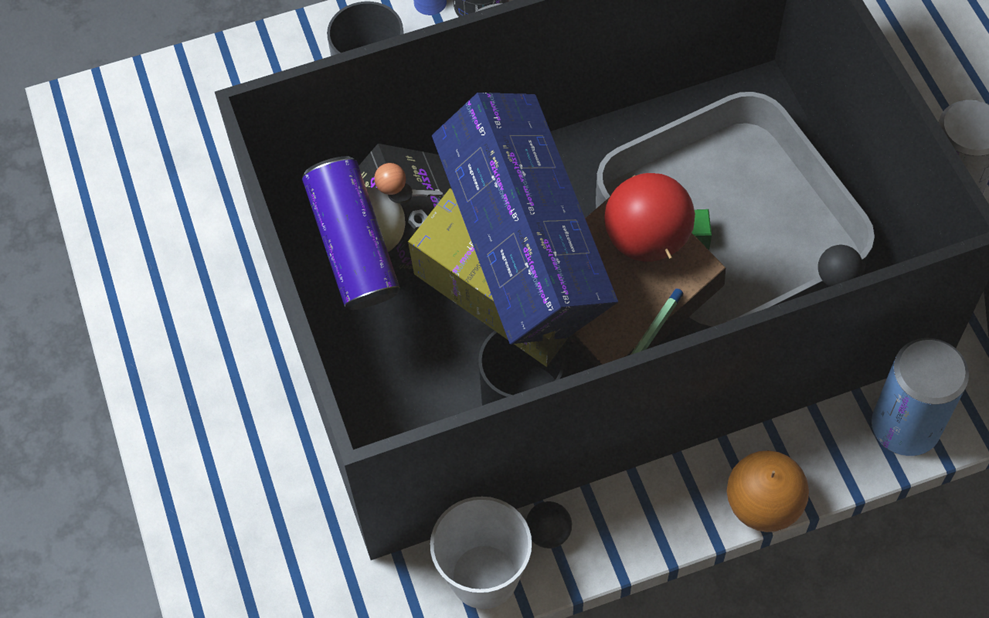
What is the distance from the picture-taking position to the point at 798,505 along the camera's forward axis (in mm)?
1449

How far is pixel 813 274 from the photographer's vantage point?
5.306ft

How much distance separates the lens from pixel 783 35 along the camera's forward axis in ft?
5.60

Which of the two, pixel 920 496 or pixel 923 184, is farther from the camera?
pixel 920 496

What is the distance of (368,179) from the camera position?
1600mm

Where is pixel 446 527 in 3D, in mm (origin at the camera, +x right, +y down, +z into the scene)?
(-43, 194, 1432)

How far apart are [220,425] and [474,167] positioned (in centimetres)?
37.9

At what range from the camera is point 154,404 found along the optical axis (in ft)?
5.17

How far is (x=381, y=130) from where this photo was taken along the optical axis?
1.61 m

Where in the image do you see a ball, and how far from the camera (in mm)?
(389,178), 1497 mm

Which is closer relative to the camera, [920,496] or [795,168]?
[795,168]

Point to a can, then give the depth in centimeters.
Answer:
(919,396), 142.2 centimeters

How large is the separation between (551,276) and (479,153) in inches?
5.30

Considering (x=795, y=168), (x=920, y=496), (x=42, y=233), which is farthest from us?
(x=42, y=233)

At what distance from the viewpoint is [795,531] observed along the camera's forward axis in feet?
4.94

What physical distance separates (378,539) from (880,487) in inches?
18.60

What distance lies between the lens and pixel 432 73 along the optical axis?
1.56m

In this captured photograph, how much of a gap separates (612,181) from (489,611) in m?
0.48

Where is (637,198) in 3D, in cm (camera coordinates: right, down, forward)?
(12.6, -9.8, 142.8)
